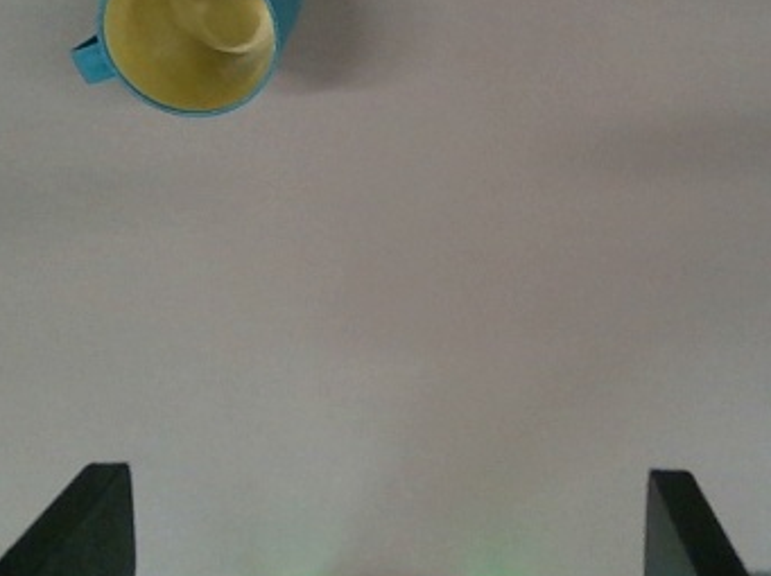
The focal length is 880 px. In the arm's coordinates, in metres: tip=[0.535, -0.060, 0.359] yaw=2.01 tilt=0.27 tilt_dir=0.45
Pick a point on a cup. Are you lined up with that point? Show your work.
Cup: pixel (202, 7)
Where the gripper would land: (426, 34)
Error right in the picture ≈ -0.124 m
Error up in the picture ≈ 0.018 m
Picture right, in the arm's axes = (cos(yaw), sin(yaw)) = (cos(2.01), sin(2.01)) = (-0.425, 0.905)
Picture up, in the arm's axes = (-sin(yaw), cos(yaw)) = (-0.905, -0.425)
Move = error right × picture right + error up × picture up = -0.124 × (-0.425, 0.905) + 0.018 × (-0.905, -0.425) = (0.036, -0.120) m
Goal = tip + move = (0.535, -0.060) + (0.036, -0.120) = (0.571, -0.180) m
Distance to move = √(0.036² + (-0.120)²) = 0.125 m
Lined up (within 0.02 m)? 0.125 ≥ 0.02, so no
